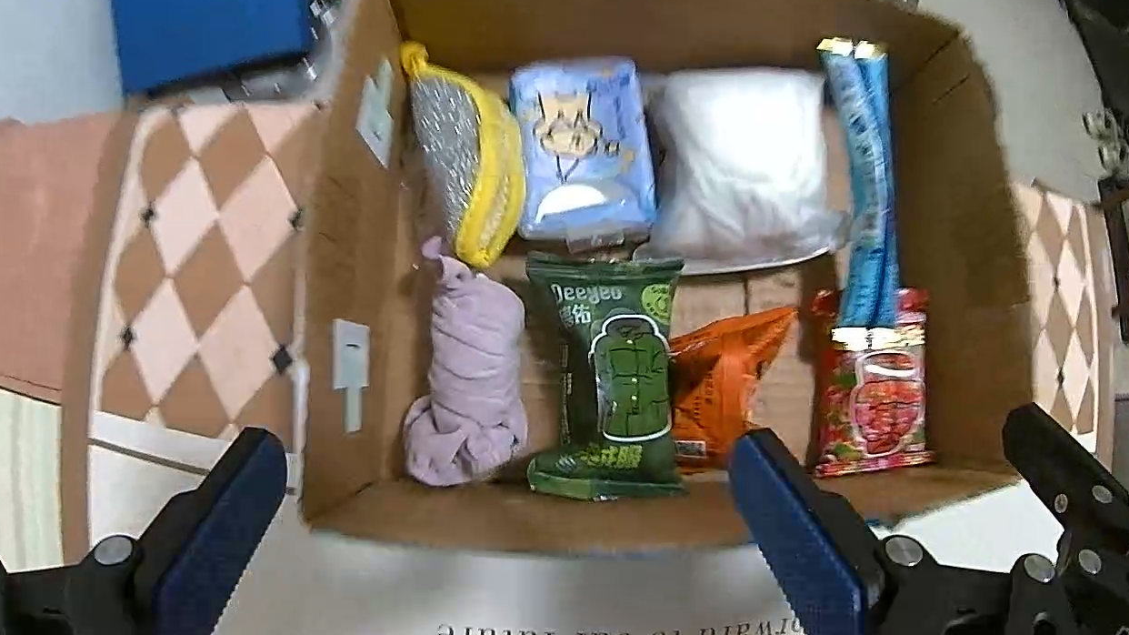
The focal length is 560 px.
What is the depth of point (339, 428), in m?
0.220
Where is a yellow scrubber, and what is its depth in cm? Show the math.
Location: (469, 163)
Opposite edges: (425, 162), (520, 133)
Apparent size = √((520 - 425)² + (162 - 133)²) = 99 px
True size ≈ 4.8 cm
Distance = focal length × true size / apparent size = 560 × 4.8 / 99 = 27.2 cm
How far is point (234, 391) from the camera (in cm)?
29.4
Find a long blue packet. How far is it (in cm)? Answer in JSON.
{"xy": [864, 172], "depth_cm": 25.1}
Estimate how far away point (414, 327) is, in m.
0.290
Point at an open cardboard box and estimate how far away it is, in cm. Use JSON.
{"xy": [955, 163], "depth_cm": 24.3}
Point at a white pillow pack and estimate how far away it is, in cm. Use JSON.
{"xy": [742, 158], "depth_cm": 25.4}
